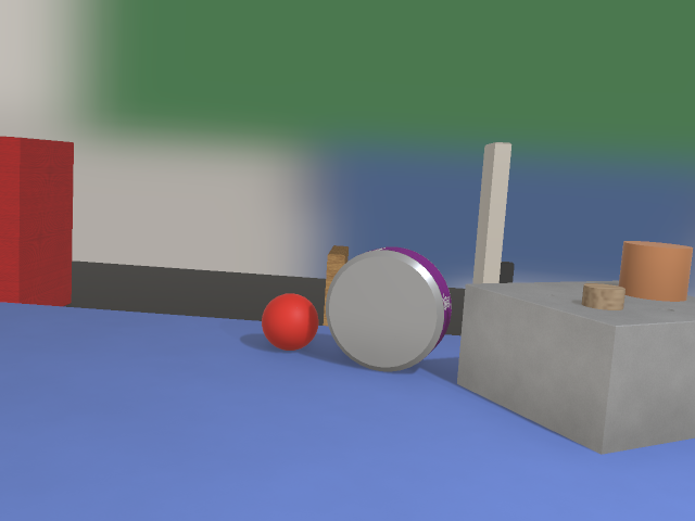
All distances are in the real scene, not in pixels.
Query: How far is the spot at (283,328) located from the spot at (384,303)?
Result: Approximately 8.0 centimetres.
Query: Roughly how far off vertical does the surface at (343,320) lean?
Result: Approximately 0 degrees.
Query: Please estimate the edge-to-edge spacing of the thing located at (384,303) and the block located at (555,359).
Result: Approximately 1.3 centimetres.
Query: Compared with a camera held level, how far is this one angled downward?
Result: Approximately 7 degrees.
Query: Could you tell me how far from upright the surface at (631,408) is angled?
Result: Approximately 0 degrees.
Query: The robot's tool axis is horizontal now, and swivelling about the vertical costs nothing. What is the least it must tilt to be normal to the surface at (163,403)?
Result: Approximately 90 degrees.
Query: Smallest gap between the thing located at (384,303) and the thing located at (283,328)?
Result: Approximately 1.6 centimetres.
